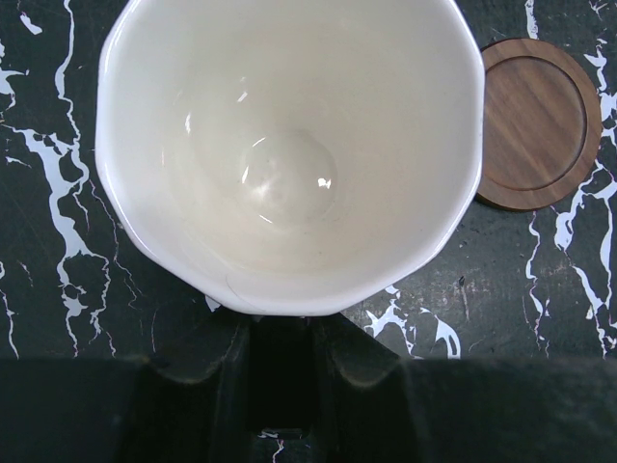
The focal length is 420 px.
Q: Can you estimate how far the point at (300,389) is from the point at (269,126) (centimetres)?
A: 7.3 centimetres
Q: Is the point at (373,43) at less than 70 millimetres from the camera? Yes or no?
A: No
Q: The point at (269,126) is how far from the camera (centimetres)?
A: 12.2 centimetres
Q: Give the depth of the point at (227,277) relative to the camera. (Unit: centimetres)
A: 9.4 centimetres
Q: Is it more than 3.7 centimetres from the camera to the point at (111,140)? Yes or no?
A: Yes
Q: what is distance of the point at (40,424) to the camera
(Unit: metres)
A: 0.029 metres
